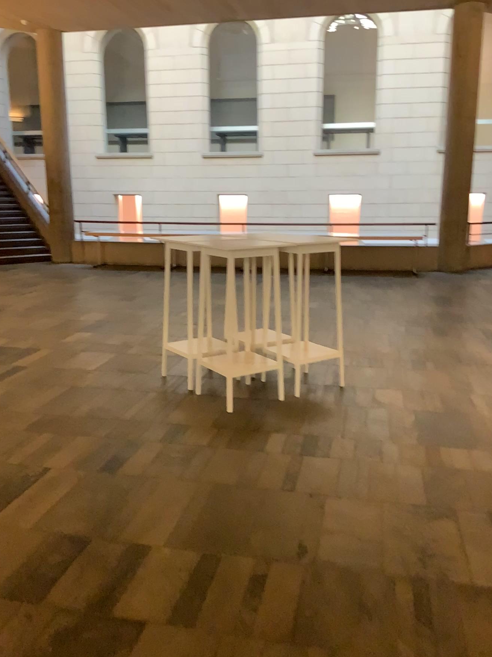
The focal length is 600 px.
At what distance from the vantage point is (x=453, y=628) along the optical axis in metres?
2.15

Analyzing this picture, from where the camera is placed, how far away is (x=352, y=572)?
2458 mm

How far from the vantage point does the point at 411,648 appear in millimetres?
2054

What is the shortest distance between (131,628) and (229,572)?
465 mm

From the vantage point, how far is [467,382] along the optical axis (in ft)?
15.9

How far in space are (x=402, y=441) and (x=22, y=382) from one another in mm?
2999

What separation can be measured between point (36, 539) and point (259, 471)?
1220 millimetres

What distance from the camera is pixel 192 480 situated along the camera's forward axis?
10.6ft

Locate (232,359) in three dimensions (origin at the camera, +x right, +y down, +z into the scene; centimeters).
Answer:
(-10, 23, 442)

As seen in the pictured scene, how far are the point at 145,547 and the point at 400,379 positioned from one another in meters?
2.88

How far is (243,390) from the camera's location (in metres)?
4.71

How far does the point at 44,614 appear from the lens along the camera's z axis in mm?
2207

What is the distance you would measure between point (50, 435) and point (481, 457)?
2.66 meters

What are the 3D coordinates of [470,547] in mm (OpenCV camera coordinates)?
(991, 968, 2633)

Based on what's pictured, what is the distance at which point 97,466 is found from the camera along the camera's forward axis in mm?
3383

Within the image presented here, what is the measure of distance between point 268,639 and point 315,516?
85 cm

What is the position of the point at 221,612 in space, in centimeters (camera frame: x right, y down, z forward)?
(-9, 106, 223)

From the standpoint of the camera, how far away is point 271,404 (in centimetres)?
440
